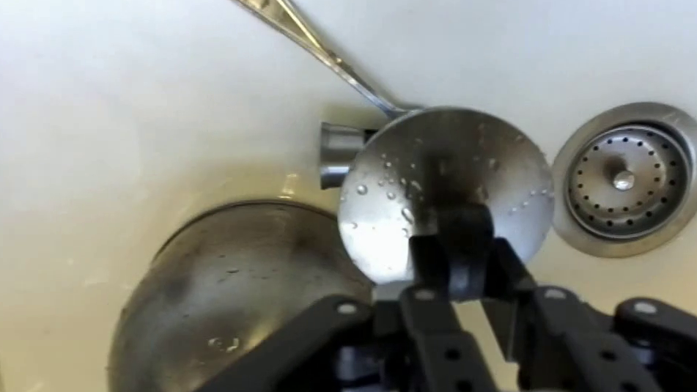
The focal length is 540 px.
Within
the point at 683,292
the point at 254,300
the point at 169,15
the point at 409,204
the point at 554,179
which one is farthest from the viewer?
the point at 683,292

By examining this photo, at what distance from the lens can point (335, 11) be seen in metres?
0.321

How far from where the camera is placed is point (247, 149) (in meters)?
0.352

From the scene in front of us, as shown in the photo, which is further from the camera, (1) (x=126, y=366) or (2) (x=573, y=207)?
(2) (x=573, y=207)

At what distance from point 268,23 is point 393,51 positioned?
0.250 feet

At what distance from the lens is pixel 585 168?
35.9cm

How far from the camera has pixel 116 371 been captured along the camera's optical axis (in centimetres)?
28.2

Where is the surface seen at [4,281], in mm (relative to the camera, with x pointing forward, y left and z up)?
(386, 246, -61)

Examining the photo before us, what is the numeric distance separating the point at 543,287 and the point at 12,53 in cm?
33.5

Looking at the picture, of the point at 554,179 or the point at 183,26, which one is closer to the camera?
the point at 183,26

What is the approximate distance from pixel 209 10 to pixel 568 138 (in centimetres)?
23.7

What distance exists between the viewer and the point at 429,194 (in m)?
0.179

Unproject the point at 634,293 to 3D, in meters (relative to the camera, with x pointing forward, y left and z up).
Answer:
(0.389, -0.210, -0.072)

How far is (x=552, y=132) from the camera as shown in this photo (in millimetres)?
349

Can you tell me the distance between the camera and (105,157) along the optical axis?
35.3 cm

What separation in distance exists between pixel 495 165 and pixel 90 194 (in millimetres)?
286

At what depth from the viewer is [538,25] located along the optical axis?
32.4 centimetres

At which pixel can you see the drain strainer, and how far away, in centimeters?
[628,179], 36.3 centimeters

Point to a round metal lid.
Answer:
[398, 179]
